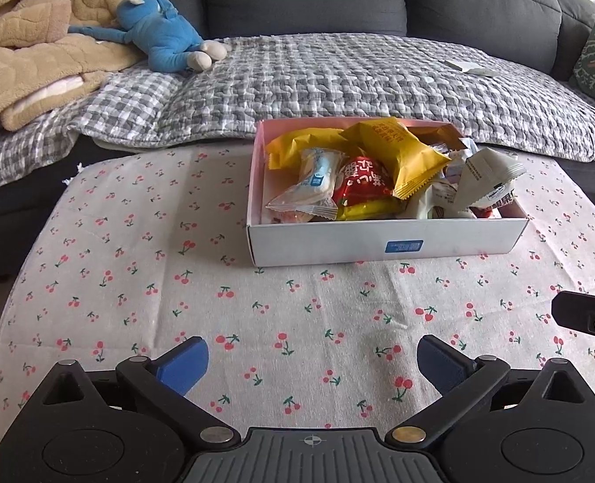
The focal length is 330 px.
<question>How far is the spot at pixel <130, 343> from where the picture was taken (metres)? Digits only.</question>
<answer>0.23</answer>
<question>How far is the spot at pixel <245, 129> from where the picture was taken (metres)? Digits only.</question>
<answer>0.41</answer>
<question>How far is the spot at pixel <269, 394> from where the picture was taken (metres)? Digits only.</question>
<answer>0.20</answer>
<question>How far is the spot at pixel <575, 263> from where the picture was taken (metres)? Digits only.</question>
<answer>0.27</answer>
